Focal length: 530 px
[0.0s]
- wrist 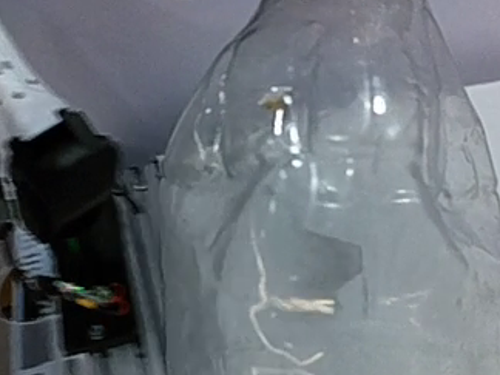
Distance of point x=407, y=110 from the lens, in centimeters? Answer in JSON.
{"value_cm": 7.4}

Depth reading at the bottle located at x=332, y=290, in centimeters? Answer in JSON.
{"value_cm": 6.9}

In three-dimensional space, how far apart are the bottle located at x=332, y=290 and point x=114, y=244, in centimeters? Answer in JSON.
{"value_cm": 43.5}

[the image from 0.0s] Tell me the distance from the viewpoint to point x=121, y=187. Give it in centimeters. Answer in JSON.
{"value_cm": 61.0}

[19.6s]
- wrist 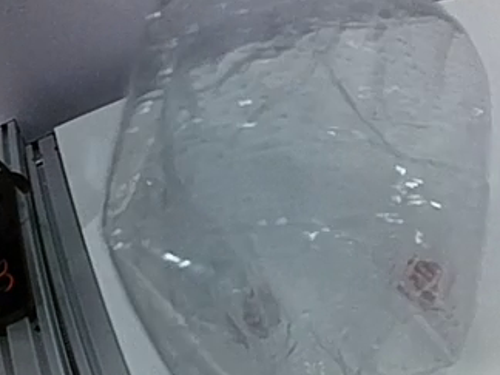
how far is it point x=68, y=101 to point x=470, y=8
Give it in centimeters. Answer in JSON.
{"value_cm": 58.3}

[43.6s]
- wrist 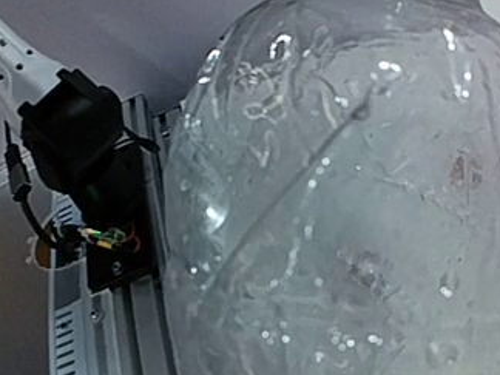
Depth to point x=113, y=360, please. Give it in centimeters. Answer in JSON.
{"value_cm": 41.3}

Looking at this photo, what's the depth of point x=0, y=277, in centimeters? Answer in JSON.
{"value_cm": 54.3}

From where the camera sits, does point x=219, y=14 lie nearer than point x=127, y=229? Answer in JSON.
{"value": false}

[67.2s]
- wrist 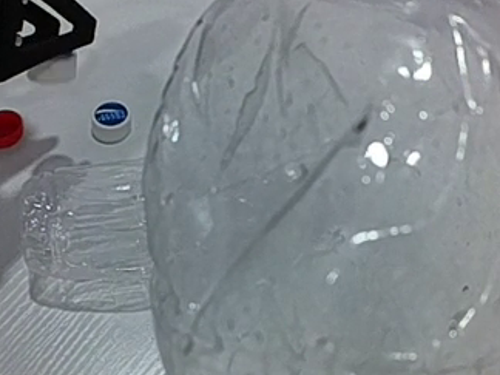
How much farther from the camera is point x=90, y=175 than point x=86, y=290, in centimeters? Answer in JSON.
{"value_cm": 5.6}

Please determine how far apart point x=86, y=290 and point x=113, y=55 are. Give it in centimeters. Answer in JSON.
{"value_cm": 23.3}

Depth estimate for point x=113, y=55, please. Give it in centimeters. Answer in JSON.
{"value_cm": 46.0}

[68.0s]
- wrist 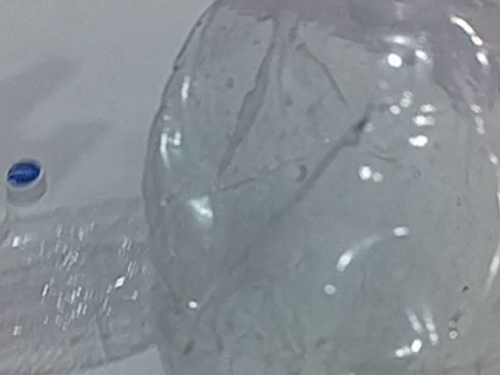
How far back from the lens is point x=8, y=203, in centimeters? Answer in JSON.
{"value_cm": 39.6}

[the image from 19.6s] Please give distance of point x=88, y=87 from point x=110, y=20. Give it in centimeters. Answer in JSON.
{"value_cm": 9.3}

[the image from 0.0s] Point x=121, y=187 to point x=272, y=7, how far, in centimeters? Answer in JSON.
{"value_cm": 54.8}

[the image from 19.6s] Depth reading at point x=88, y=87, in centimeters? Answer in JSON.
{"value_cm": 67.5}

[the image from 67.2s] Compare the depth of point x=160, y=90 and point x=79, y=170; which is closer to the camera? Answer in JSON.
{"value": "point x=79, y=170"}

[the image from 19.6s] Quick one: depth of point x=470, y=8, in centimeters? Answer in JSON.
{"value_cm": 71.7}

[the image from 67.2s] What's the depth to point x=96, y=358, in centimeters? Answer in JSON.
{"value_cm": 29.0}

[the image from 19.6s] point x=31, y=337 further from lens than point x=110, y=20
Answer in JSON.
{"value": false}

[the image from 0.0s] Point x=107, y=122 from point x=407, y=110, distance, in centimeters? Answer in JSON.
{"value_cm": 62.4}

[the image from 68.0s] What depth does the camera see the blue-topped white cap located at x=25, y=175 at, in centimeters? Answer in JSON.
{"value_cm": 40.4}

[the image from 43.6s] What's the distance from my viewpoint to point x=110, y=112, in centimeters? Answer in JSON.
{"value_cm": 44.4}

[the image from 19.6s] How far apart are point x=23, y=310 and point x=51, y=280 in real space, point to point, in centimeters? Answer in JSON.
{"value_cm": 4.0}

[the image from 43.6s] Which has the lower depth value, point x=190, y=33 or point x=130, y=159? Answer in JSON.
{"value": "point x=130, y=159"}

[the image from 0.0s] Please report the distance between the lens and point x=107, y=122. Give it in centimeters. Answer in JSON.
{"value_cm": 65.9}

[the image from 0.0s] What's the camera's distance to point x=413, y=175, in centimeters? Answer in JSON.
{"value_cm": 7.2}

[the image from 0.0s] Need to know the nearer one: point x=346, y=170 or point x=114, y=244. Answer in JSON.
{"value": "point x=346, y=170"}

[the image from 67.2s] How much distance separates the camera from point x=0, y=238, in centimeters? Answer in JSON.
{"value_cm": 33.1}

